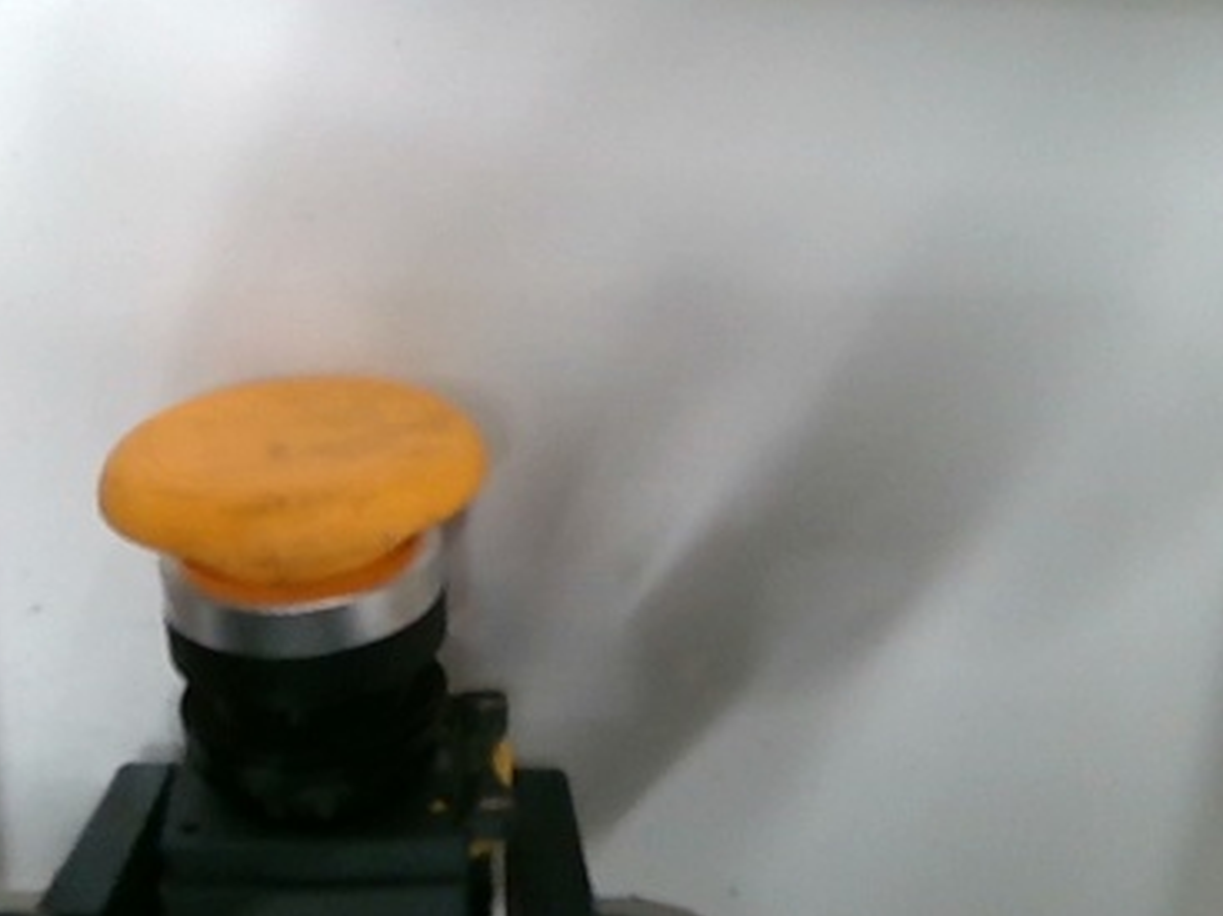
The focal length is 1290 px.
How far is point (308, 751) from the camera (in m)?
0.134
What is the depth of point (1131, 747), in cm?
16.9
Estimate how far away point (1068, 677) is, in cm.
16.7
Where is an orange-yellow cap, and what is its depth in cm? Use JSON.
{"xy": [288, 487], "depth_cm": 12.8}
